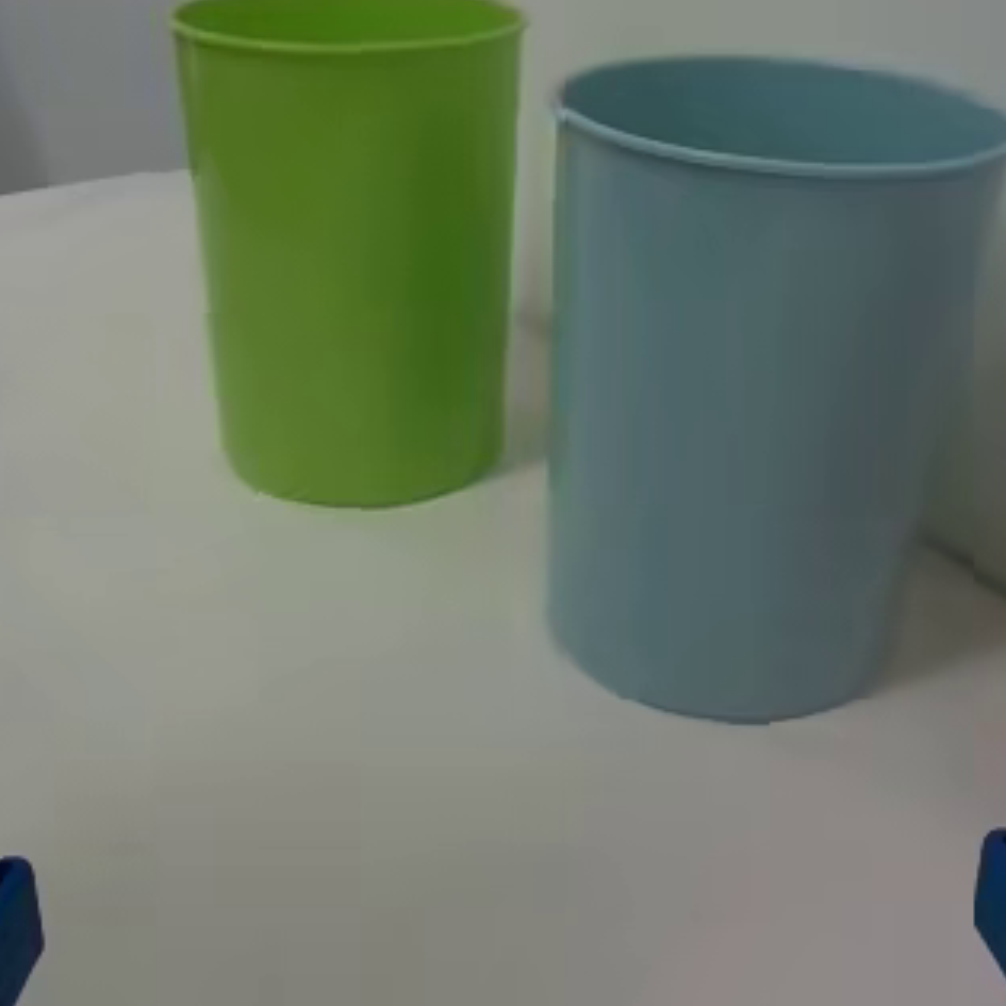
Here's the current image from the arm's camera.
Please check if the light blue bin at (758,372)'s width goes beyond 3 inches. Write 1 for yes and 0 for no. 1
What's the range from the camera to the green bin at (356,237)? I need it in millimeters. 551
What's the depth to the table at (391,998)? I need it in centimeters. 38.1
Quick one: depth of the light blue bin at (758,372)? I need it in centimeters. 41.4
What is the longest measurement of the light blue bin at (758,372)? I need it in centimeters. 26.6
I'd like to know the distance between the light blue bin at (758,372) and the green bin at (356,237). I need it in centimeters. 21.6
